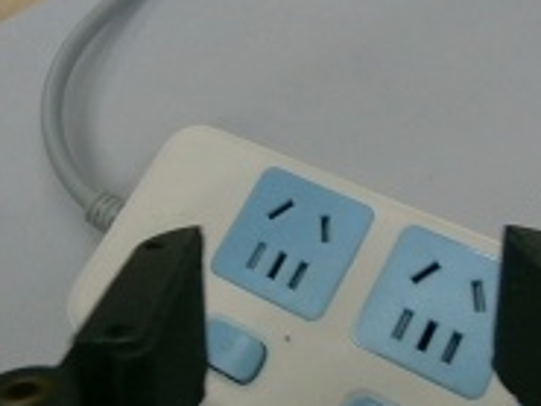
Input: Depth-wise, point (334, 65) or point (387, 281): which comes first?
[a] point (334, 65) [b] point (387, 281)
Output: [b]
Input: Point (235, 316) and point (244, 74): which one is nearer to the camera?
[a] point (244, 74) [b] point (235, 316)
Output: [b]
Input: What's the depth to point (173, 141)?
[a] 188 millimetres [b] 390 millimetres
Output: [a]
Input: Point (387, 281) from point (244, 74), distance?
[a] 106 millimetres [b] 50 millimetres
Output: [a]
